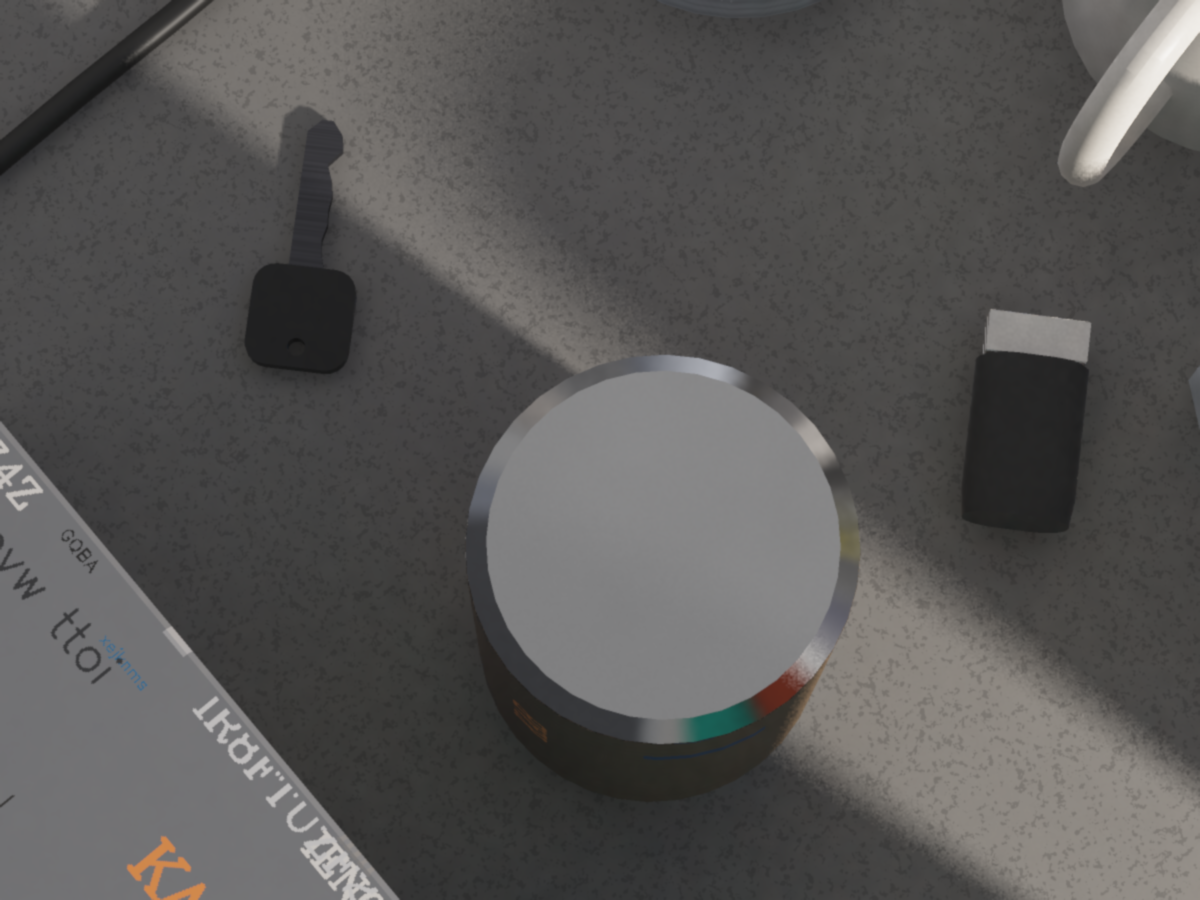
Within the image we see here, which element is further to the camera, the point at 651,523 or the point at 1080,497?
the point at 1080,497

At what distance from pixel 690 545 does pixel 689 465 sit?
0.015 meters

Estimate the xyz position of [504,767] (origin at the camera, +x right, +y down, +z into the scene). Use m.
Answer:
(-0.021, 0.068, 0.762)

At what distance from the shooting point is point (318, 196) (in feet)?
2.574

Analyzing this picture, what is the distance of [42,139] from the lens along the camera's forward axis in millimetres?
787

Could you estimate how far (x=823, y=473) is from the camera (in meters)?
0.664

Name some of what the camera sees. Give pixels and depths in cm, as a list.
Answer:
- can [659,574]: 66.0 cm

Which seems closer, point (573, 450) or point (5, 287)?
point (573, 450)

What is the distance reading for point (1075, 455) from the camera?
0.762 metres

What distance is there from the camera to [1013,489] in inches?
29.80

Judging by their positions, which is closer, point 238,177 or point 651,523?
point 651,523

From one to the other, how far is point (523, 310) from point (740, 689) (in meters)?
0.154

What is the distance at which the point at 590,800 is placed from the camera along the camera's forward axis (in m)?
0.761

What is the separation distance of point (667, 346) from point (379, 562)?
0.079 meters

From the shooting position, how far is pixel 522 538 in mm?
661

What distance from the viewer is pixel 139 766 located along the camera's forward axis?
1.530 ft

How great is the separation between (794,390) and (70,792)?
0.339 m

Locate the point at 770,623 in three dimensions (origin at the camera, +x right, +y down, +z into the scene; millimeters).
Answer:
(32, 32, 658)
